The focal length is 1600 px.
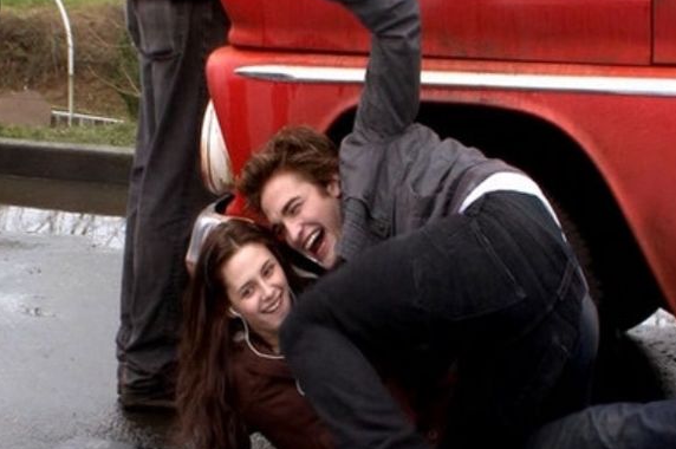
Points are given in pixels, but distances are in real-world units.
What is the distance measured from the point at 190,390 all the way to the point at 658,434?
40.0 inches

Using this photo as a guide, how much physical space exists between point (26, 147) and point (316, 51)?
512 centimetres

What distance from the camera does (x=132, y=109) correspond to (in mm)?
13198

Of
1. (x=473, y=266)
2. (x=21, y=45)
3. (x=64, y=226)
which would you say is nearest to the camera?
(x=473, y=266)

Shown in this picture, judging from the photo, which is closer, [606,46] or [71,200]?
[606,46]

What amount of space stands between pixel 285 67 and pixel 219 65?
171mm

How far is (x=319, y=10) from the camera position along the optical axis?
12.1 ft

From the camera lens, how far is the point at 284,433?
11.2ft

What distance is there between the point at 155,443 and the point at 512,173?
4.79 feet

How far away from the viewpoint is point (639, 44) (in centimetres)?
343

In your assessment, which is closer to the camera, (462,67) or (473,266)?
(473,266)

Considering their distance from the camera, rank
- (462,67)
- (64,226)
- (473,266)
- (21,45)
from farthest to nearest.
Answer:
1. (21,45)
2. (64,226)
3. (462,67)
4. (473,266)

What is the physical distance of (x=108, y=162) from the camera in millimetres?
8367

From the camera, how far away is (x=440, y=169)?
3226mm

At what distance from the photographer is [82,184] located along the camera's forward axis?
8.42 m

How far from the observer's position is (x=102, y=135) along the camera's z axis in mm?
8987

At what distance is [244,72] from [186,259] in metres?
0.58

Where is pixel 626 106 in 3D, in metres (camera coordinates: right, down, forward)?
(0.62, -0.25, 3.45)

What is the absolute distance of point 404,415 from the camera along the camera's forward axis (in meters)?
3.10

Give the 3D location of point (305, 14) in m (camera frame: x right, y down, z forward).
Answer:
(-0.08, -0.49, 3.72)

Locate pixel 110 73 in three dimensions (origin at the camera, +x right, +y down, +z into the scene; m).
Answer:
(-2.40, -1.59, 16.95)

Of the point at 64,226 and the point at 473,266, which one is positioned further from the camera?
the point at 64,226

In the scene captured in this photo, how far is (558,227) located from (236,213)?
889 mm
